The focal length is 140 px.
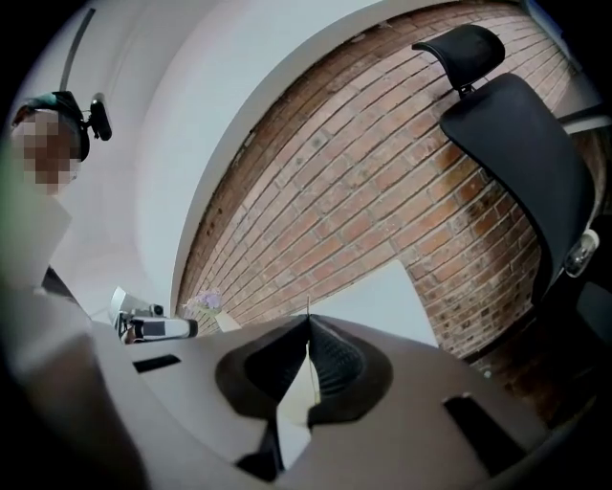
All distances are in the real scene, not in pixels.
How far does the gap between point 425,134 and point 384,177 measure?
0.190 metres

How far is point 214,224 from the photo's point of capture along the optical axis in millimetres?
722

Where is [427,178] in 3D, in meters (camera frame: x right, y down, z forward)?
(0.348, -0.189, 0.327)

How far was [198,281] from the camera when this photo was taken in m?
1.004

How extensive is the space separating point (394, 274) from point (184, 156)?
3.219ft

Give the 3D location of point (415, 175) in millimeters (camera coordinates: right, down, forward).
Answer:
(313, -198, 340)

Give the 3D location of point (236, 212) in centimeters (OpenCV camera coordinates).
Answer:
(-33.5, -14.5, 63.3)

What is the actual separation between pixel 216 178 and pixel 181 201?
257mm

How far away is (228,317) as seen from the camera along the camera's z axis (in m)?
0.540

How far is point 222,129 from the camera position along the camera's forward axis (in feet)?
1.258

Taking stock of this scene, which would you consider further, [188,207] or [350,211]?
[188,207]

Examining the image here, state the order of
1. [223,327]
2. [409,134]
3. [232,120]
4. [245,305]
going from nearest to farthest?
[409,134], [232,120], [223,327], [245,305]

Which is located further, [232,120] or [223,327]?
[223,327]

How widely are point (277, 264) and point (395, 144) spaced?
610mm

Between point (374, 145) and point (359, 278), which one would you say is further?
point (359, 278)

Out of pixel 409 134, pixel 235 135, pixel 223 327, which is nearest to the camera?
pixel 409 134

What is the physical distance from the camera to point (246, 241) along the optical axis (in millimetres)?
652

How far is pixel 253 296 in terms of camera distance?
2.417 feet

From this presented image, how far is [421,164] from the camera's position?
0.324m

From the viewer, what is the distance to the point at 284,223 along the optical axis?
0.546 meters

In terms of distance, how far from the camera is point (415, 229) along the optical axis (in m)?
0.378

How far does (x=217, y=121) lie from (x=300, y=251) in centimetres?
59.0

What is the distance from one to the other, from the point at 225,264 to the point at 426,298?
0.974 meters
